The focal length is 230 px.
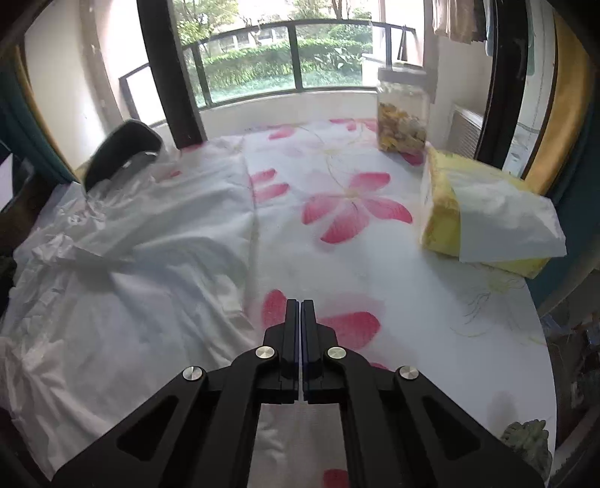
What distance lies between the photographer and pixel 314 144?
0.297 metres

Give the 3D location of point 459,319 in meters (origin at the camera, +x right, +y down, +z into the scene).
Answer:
(0.106, 0.046, 0.120)

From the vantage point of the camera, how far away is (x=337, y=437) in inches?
3.57

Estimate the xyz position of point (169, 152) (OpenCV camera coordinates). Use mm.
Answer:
(-226, -168, 334)

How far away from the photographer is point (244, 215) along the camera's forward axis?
0.660 ft

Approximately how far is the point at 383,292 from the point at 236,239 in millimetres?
121

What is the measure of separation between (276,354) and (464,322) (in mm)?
125

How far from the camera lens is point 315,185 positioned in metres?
0.231

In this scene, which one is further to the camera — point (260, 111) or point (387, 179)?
point (260, 111)

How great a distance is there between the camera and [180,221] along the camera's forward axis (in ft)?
0.678

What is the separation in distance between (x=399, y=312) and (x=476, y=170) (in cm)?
13.2

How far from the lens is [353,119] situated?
348 millimetres

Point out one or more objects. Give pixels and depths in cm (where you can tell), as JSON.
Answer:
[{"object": "table cover", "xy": [338, 210], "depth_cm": 20.0}, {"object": "yellow tissue pack", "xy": [484, 222], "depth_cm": 11.1}, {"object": "clear jar", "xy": [402, 109]}, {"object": "jacket", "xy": [131, 271], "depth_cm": 17.3}]

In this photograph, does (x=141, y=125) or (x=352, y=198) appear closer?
(x=352, y=198)

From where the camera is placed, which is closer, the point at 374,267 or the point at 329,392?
the point at 329,392

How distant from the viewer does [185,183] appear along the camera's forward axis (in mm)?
252

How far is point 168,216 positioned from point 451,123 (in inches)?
84.83

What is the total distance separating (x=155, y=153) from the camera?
363 mm
